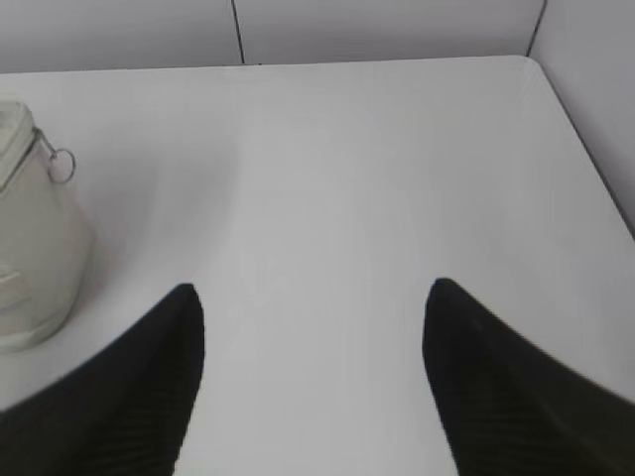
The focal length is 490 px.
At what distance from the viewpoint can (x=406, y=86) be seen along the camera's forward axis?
0.625 metres

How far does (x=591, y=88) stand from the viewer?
57.3 cm

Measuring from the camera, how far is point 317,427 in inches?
15.03

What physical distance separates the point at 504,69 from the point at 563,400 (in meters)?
0.643

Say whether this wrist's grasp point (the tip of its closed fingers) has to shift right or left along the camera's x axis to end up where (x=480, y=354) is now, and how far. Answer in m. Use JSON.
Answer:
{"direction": "right", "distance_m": 0.030}

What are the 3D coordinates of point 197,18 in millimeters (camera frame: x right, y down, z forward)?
(-168, -279, 678)

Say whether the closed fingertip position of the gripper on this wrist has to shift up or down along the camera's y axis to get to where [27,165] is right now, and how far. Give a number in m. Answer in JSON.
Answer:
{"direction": "up", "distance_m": 0.066}

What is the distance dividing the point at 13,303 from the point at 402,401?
12.35 inches

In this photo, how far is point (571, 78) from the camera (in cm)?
61.4

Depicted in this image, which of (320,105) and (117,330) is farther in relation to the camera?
(320,105)

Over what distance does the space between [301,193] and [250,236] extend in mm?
74

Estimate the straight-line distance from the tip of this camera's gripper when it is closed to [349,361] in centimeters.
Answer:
30.7

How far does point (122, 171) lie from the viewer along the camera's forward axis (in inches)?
21.96

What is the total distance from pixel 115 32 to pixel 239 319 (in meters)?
0.484

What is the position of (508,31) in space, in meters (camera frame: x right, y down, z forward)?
(0.269, -0.269, 0.700)

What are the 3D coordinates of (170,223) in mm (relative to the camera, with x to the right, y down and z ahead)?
(-156, 4, 508)

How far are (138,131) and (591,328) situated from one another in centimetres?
52.7

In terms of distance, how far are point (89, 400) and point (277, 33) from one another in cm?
68.9

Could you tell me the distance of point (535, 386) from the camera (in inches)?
2.96

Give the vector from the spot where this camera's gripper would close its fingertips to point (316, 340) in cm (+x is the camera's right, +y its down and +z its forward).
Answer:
(-0.2, 8.0, 30.3)

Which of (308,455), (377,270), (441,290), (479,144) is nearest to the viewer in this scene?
(441,290)

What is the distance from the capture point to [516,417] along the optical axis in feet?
0.239

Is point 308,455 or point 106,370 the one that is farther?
point 308,455

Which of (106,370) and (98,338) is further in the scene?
(98,338)

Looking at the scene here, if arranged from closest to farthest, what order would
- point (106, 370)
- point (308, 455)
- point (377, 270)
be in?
1. point (106, 370)
2. point (308, 455)
3. point (377, 270)

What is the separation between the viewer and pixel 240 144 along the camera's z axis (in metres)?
0.576

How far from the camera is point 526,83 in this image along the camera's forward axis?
0.619 m
